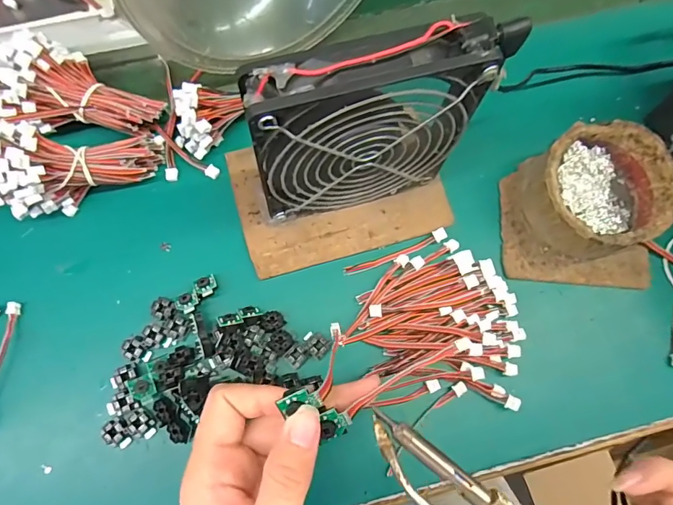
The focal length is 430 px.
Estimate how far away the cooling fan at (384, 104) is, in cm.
24.2
